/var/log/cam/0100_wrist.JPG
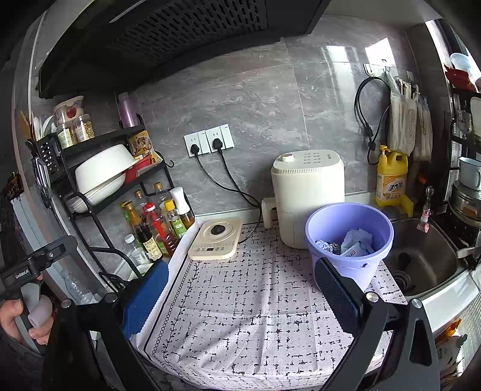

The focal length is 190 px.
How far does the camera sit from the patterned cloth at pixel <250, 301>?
42.4 cm
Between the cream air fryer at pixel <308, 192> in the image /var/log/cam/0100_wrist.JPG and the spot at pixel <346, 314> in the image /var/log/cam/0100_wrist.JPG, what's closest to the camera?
the spot at pixel <346, 314> in the image /var/log/cam/0100_wrist.JPG
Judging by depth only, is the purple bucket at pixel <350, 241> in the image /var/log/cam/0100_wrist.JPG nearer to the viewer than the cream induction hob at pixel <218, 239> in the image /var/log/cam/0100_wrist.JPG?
yes
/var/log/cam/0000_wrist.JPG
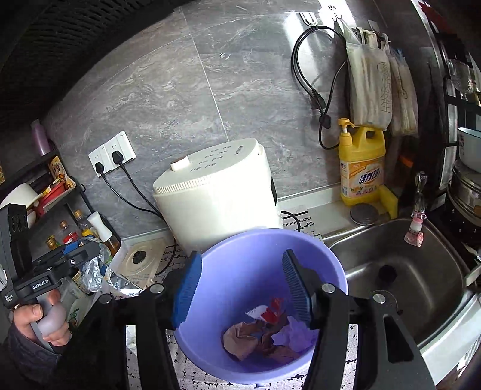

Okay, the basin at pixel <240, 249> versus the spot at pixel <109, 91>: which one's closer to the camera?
the basin at pixel <240, 249>
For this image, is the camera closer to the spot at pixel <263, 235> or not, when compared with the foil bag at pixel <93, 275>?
no
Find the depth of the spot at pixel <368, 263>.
42.4 cm
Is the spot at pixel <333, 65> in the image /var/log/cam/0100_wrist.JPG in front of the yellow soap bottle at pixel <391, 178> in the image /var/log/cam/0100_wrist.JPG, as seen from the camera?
yes
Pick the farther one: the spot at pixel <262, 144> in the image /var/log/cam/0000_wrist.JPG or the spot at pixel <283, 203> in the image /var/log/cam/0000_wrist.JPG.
the spot at pixel <283, 203> in the image /var/log/cam/0000_wrist.JPG
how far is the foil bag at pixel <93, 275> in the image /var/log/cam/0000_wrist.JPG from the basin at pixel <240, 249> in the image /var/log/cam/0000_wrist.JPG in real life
20.3 cm
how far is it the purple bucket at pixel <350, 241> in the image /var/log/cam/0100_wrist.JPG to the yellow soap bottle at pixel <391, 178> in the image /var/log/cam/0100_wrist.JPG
36.4 cm
